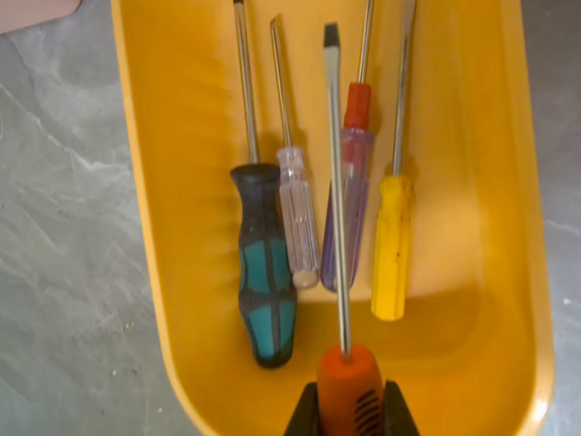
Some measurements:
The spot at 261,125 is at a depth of 0.210 metres.
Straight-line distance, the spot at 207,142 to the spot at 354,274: 0.117 metres.
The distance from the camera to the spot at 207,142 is 0.210 metres.
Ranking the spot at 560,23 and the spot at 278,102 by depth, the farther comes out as the spot at 278,102.
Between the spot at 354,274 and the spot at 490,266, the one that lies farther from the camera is the spot at 354,274.
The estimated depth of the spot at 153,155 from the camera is 0.182 metres.
